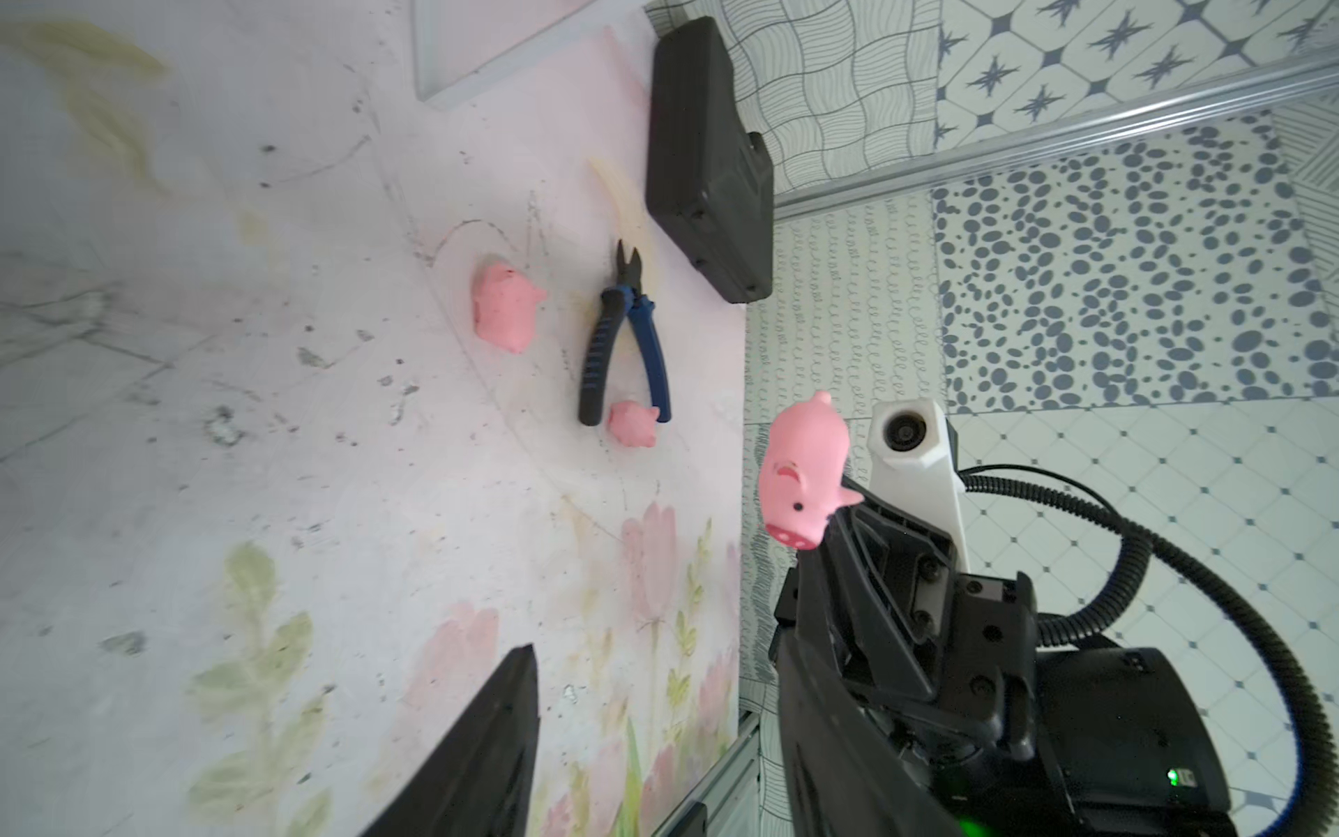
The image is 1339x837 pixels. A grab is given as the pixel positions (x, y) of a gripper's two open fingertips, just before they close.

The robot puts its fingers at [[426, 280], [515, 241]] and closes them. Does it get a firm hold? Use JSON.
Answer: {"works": false, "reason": "slips"}

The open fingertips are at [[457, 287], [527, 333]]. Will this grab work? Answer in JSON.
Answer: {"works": true}

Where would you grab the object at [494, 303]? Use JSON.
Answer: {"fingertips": [[478, 389], [503, 236]]}

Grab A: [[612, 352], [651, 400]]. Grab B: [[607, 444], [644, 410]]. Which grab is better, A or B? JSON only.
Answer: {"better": "B", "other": "misses"}

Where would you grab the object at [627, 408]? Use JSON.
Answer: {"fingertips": [[622, 390], [625, 462]]}

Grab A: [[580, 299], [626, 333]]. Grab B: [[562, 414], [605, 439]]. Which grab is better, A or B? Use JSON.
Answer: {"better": "A", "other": "slips"}

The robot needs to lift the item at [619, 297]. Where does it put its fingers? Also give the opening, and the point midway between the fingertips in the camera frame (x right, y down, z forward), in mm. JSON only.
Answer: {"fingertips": [[586, 296], [623, 331]], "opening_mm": 52, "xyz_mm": [-42, -68, 369]}

